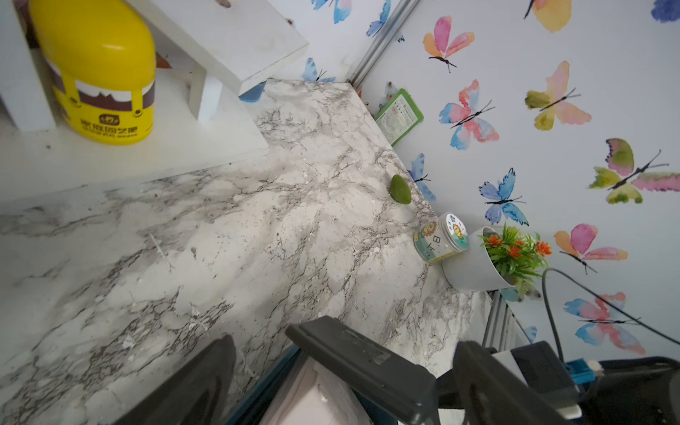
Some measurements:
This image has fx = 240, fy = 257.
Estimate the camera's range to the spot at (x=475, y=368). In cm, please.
8.0
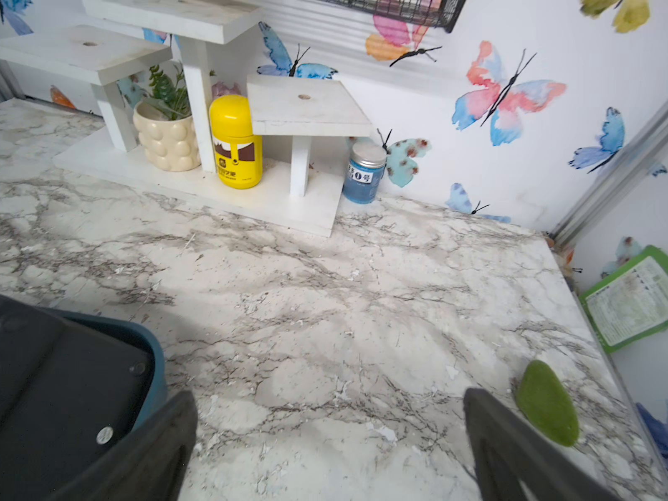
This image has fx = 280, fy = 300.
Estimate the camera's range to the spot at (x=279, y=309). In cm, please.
34.7
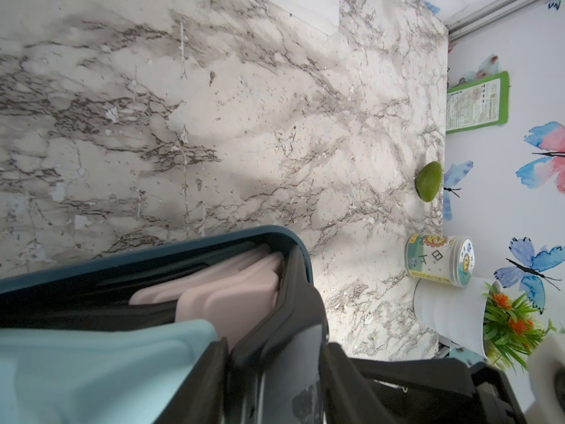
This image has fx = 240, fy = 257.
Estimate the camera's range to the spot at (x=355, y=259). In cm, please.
38.0
